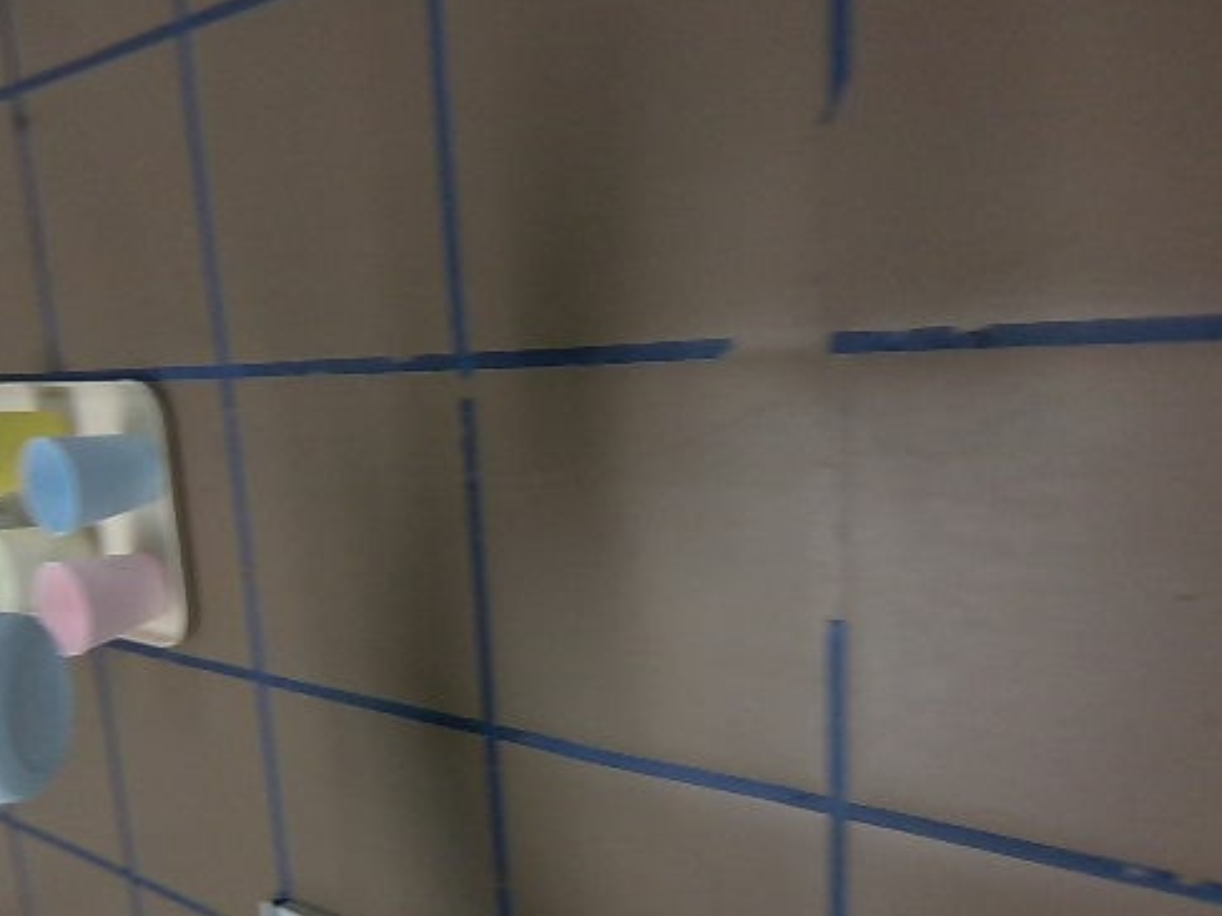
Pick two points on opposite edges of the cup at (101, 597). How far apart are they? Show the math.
Actual span ~ 6.5 cm
Endpoints: (97, 557), (106, 640)
Span in the image = sqrt((106 - 97)**2 + (640 - 557)**2) = 83 px
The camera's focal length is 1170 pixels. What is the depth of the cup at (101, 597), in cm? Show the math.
Depth = focal length * actual span / span in the image = 1170 * 6.5 / 83 = 91.6 cm
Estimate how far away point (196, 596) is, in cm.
94.8
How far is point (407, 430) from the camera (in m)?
0.75
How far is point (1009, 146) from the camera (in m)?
0.48
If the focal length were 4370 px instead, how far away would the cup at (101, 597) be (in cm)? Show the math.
Depth = focal length * actual span / span in the image = 4370 * 6.5 / 83 = 342.2 cm
